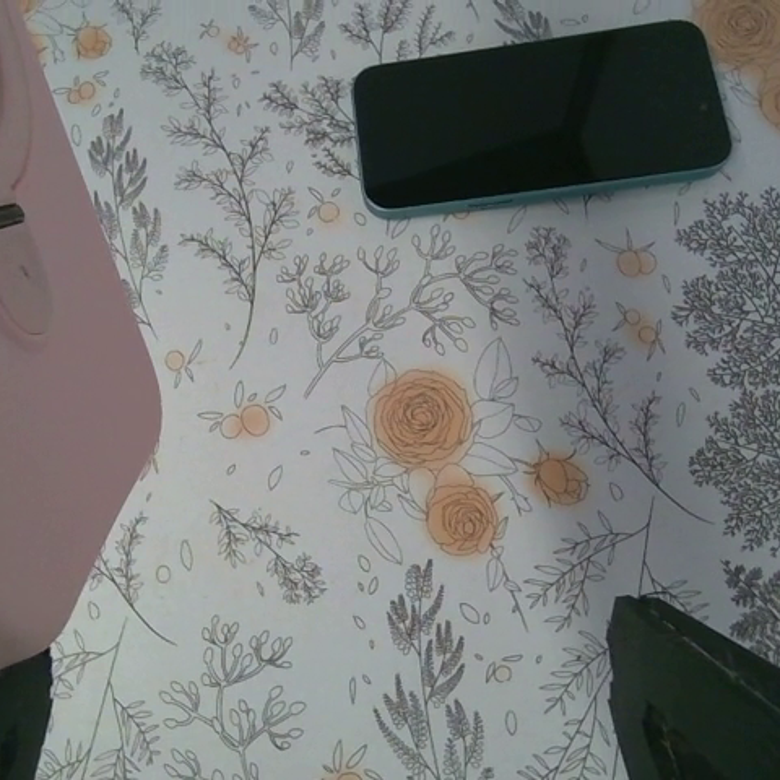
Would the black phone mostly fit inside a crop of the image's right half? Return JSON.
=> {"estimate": "yes"}
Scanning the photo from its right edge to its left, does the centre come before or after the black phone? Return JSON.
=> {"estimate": "after"}
